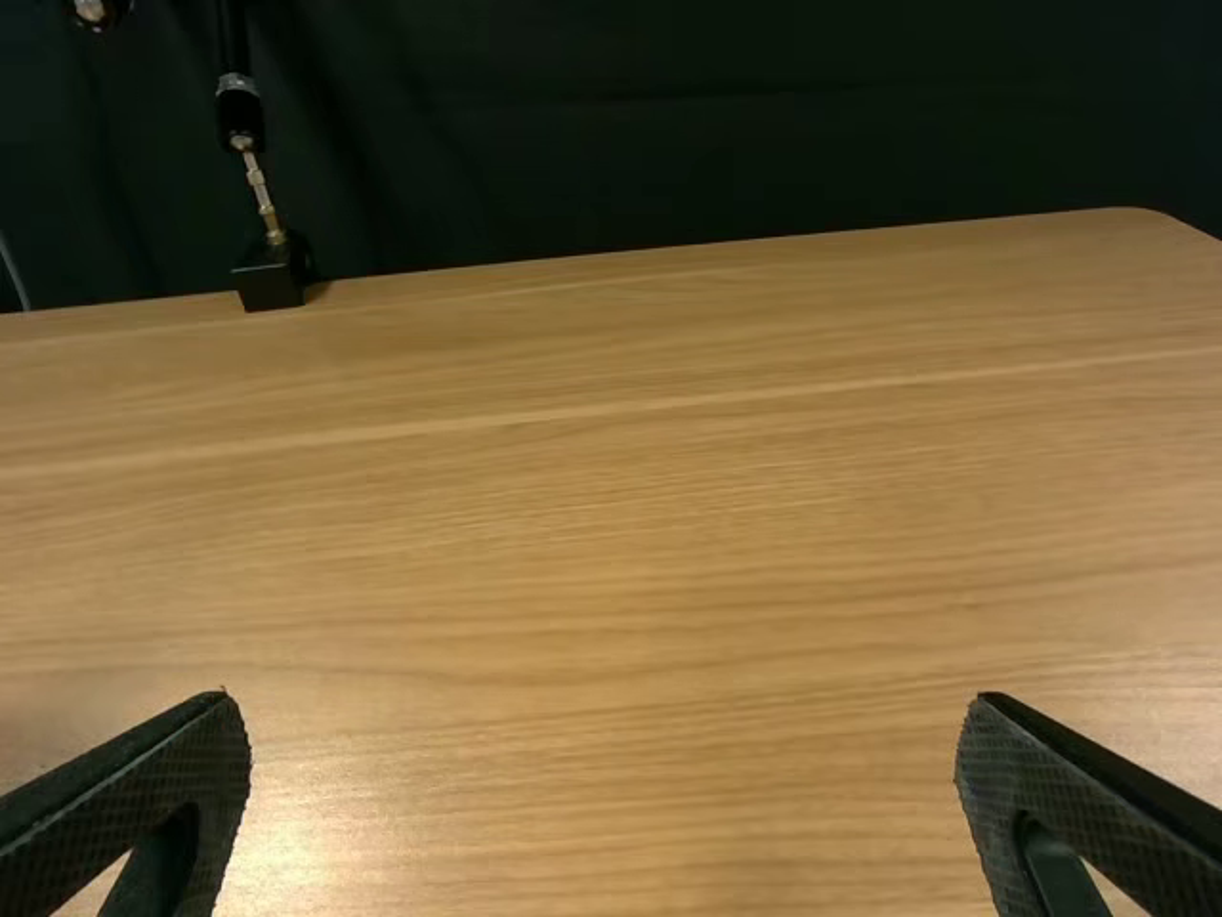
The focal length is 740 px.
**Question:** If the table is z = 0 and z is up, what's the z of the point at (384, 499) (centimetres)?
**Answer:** Its height is 0.0 centimetres.

